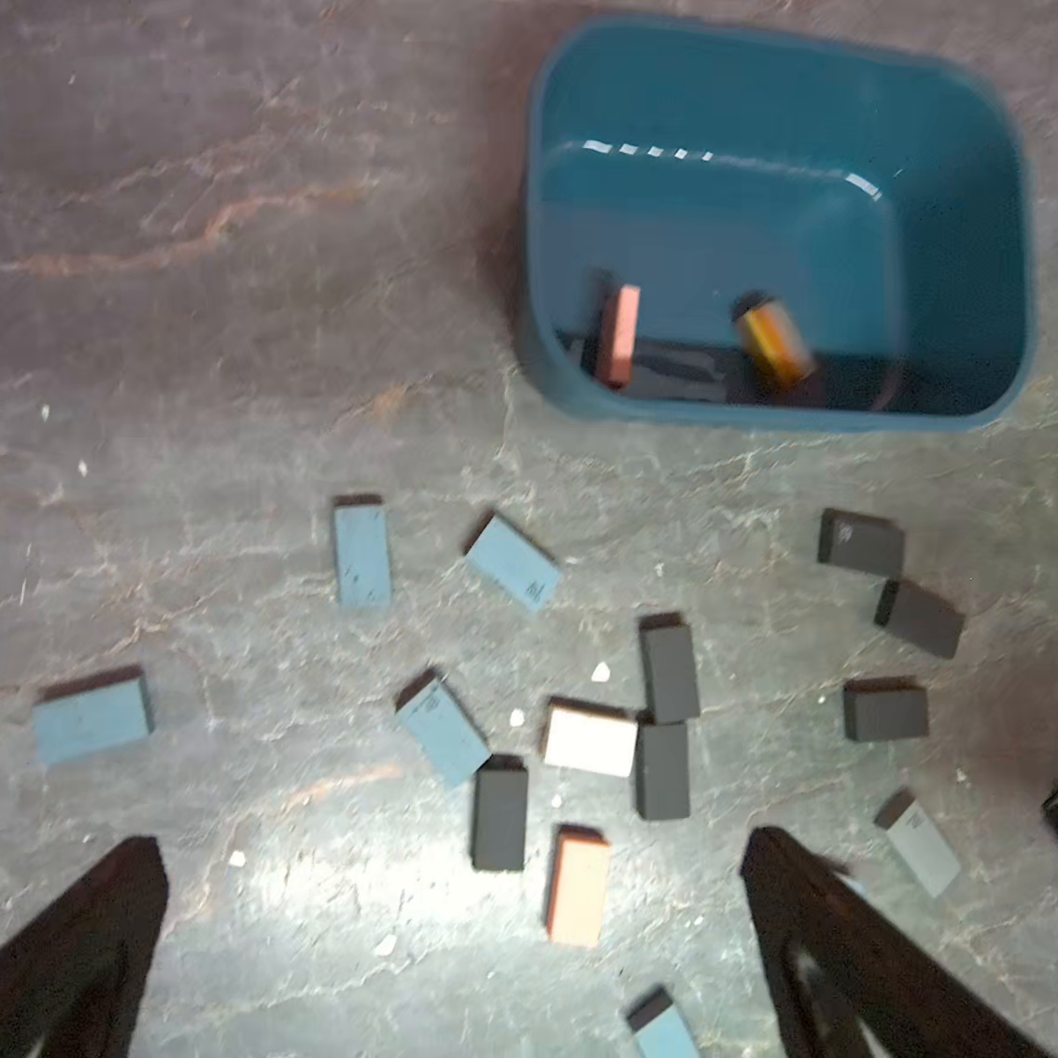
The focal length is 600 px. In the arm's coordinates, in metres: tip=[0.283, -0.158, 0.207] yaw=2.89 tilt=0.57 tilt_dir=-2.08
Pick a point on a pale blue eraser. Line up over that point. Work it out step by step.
Pale blue eraser: pixel (362, 526)
Spot straight below the gripper: (389, 672)
Offset right in the image ≈ -0.014 m
Offset up in the image ≈ 0.066 m
Image right, in the arm's axes = (cos(yaw), sin(yaw)) = (cos(2.89), sin(2.89)) = (-0.969, 0.249)
Image up, in the arm's axes = (-sin(yaw), cos(yaw)) = (-0.249, -0.969)
Move = offset right · image right + offset up · image up = -0.014 · (-0.969, 0.249) + 0.066 · (-0.249, -0.969) = (-0.003, -0.067) m
New position = tip + move = (0.283, -0.158) + (-0.003, -0.067) = (0.280, -0.225) m
Distance to move = √((-0.003)² + (-0.067)²) = 0.067 m
Lined up to begin with (within 0.02 m)? 0.067 ≥ 0.02, so no
